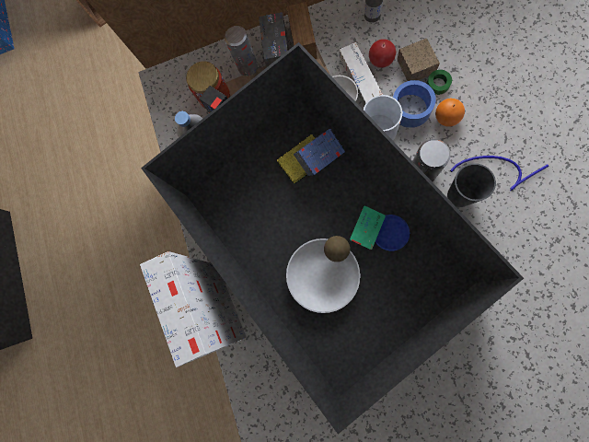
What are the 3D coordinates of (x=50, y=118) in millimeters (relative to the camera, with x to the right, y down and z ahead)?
(-1147, -482, 1865)

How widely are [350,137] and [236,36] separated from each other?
13.68 inches

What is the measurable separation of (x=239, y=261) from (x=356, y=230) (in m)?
0.284

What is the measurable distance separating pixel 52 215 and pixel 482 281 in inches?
68.82

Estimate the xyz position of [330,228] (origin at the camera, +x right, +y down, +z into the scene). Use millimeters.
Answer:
(85, 18, 932)

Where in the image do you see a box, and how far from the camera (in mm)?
(191, 306), 673 mm

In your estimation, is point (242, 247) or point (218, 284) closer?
point (218, 284)

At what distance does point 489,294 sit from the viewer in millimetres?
707

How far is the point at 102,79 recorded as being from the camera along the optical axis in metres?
1.872

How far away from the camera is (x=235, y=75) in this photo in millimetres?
1043

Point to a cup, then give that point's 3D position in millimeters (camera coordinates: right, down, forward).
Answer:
(471, 185), at (400, -80, 896)

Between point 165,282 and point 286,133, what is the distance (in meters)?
0.496

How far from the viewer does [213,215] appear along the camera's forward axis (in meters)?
0.972

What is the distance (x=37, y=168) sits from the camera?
1822mm

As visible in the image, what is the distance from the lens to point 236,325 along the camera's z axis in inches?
34.34

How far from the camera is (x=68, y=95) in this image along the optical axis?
1877mm

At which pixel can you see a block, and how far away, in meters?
(302, 27), 0.970 meters

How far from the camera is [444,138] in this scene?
94.6 cm

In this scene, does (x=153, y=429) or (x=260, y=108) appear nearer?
(x=260, y=108)
